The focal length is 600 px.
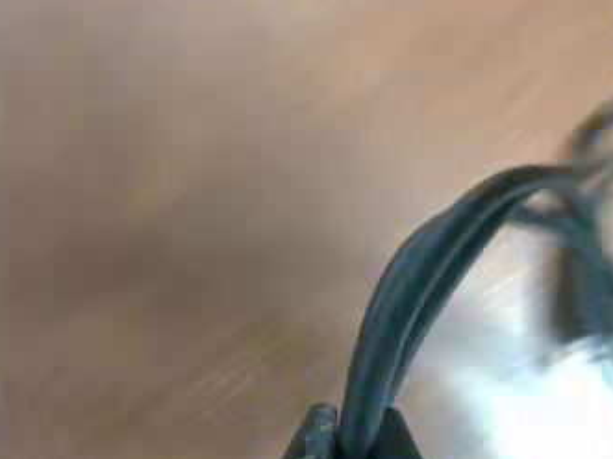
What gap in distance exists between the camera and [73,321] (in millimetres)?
165

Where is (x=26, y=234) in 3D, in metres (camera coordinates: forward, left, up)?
(0.170, 0.075, -0.001)

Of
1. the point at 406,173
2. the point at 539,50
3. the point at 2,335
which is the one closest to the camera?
the point at 2,335

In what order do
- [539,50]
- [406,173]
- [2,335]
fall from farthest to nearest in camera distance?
[539,50], [406,173], [2,335]

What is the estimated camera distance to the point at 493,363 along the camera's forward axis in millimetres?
195

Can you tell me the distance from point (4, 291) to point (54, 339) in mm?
18

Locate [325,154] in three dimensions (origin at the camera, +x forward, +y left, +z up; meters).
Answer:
(0.205, -0.007, 0.025)

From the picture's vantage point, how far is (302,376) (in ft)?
0.580

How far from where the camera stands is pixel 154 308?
0.172m

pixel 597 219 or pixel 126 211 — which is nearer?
pixel 126 211

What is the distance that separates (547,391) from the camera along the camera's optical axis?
0.645 feet

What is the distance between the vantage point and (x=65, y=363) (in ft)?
0.529

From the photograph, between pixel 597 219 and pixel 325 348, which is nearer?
pixel 325 348

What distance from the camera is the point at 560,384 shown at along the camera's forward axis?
199 millimetres

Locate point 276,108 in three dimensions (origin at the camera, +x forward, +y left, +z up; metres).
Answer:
(0.206, 0.010, 0.041)

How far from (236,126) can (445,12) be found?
0.108m

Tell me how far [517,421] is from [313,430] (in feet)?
0.430

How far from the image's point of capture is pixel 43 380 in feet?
0.521

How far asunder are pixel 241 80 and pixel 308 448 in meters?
0.152

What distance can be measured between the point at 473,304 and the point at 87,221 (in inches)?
4.86

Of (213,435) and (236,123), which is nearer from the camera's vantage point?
(213,435)

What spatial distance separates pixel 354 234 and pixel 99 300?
79mm

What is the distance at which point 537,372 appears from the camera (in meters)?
0.198
